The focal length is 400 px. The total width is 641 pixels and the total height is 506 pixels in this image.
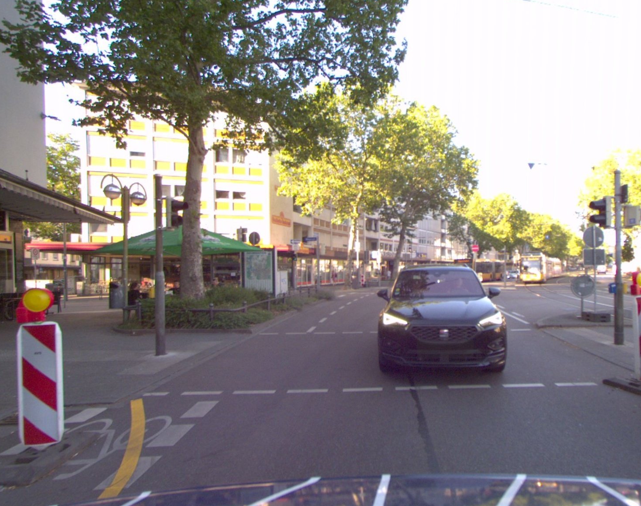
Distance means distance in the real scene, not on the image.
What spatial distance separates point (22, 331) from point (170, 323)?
4.98 meters

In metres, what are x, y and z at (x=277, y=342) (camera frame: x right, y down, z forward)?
(-0.93, 2.13, 9.61)

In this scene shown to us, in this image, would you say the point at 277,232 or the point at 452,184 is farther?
the point at 452,184

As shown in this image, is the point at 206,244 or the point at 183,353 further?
the point at 206,244

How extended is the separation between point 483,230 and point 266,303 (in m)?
61.0

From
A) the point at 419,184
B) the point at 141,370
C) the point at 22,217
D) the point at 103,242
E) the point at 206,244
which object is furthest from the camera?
the point at 419,184

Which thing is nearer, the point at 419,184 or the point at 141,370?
the point at 141,370

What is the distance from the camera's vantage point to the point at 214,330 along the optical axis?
10.5 metres

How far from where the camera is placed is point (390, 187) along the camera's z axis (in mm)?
29048

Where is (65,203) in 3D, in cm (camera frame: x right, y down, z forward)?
(-716, -138, 1308)

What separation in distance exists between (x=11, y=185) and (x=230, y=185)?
23.1 metres

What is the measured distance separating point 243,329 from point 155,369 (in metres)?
3.38

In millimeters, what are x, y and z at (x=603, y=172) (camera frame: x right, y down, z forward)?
(42271, -12108, 54044)

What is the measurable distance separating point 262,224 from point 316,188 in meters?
5.63

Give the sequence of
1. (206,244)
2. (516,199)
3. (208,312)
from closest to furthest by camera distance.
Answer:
(208,312) < (206,244) < (516,199)

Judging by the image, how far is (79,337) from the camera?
11093mm

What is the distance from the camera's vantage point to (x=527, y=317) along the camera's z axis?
12.2m

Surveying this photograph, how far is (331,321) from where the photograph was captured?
42.3ft

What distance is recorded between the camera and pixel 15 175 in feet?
51.8

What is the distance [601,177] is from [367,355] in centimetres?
5610

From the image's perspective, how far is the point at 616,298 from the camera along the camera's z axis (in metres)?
18.6

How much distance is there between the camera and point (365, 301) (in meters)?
20.1

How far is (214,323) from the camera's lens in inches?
418
